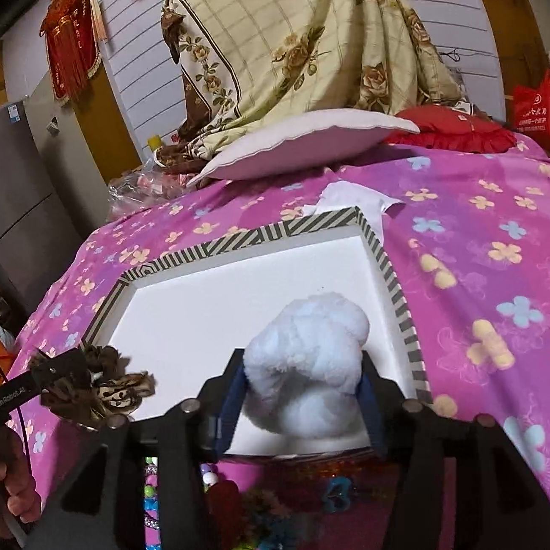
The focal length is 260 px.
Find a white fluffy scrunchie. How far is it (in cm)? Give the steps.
Location: (303, 363)
Opposite edges: (243, 356), (361, 370)
Apparent size = sqrt((361 - 243)^2 + (370 - 356)^2) = 119 px
Real size: about 5.0 cm
Depth = focal length * real size / apparent size = 260 * 5.0 / 119 = 10.9 cm
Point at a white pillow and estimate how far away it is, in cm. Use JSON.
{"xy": [315, 138], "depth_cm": 39.2}
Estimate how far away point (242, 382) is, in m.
0.105
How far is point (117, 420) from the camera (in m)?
0.063
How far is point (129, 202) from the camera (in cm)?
73.7
